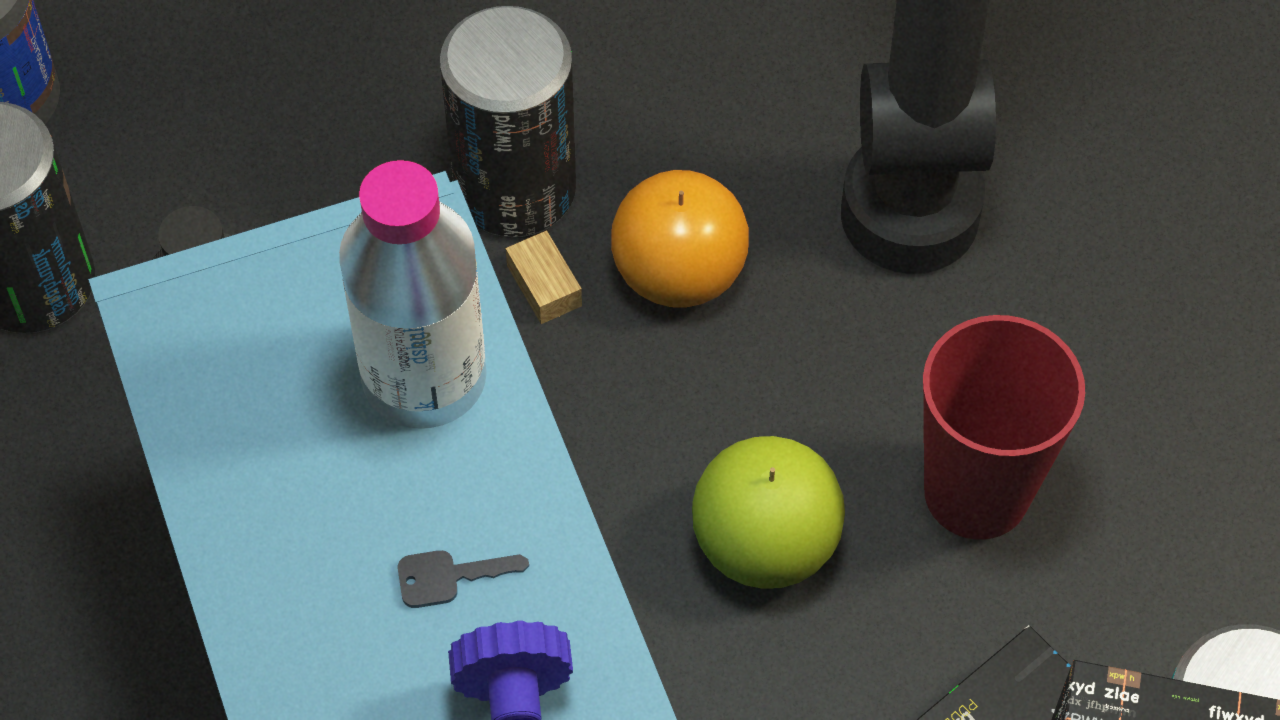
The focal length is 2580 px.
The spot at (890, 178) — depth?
133 cm
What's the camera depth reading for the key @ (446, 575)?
105 cm
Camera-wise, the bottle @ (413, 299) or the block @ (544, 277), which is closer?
the bottle
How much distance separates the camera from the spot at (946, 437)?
120 cm
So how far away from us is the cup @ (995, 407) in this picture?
128 cm
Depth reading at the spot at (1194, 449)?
132 cm
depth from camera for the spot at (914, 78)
125 cm
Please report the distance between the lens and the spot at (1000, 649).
122 cm
